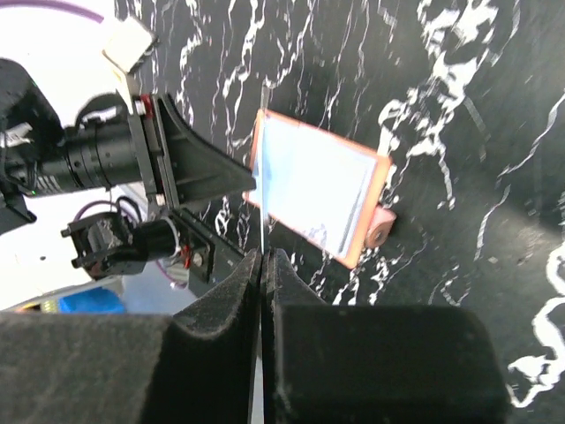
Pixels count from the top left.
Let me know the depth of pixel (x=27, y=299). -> The depth is 16.6 inches.
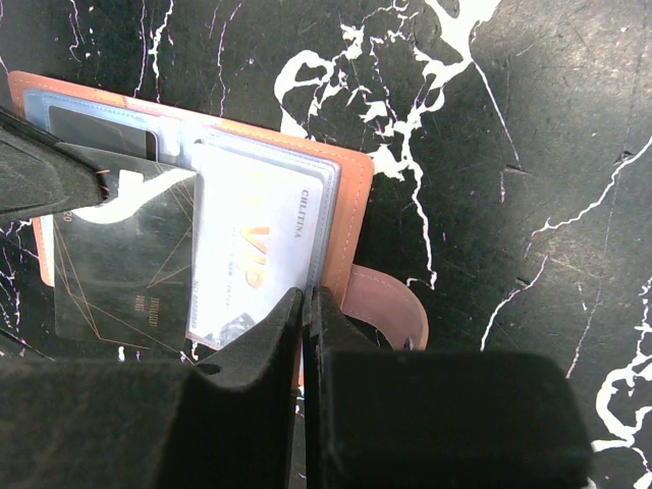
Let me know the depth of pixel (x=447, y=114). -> The depth is 4.7 inches.
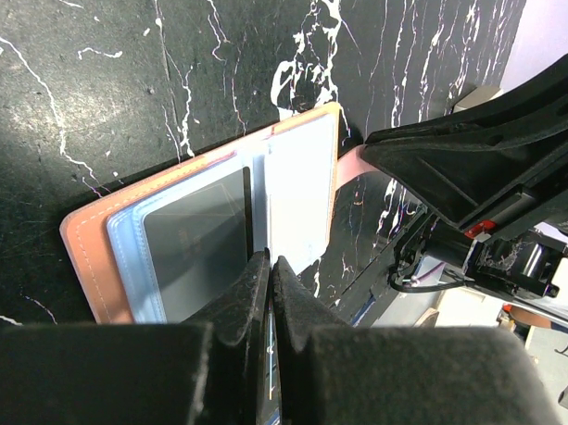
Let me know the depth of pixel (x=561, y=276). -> The depth is 15.5 inches.
